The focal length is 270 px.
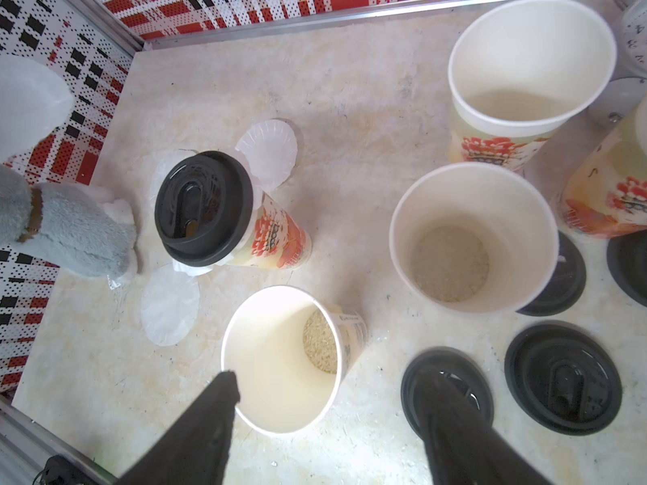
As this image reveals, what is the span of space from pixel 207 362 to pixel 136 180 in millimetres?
357

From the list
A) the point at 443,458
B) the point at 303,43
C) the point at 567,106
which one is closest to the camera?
the point at 443,458

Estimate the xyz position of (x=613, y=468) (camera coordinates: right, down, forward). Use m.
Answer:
(0.260, 0.189, 0.245)

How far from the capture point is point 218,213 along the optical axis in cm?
20.0

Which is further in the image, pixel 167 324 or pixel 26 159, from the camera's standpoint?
pixel 26 159

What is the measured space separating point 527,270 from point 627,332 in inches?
7.93

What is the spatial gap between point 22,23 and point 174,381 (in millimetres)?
652

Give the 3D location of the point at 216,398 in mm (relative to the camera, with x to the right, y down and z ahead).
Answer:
(-31, 42, 79)

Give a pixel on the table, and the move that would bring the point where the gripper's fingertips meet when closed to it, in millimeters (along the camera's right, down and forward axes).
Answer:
(354, 105), offset (45, -239, 306)

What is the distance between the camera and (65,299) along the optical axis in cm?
51.5

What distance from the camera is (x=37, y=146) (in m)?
0.53

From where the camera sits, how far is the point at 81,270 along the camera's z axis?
0.43 metres

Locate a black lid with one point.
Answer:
[202,206]

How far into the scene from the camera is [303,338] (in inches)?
11.97

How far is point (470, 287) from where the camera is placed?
0.25 m

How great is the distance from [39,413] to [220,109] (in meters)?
0.59

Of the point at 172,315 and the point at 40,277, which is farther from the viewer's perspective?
the point at 40,277

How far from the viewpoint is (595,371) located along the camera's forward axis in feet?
0.81

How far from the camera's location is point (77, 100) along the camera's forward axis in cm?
57.5
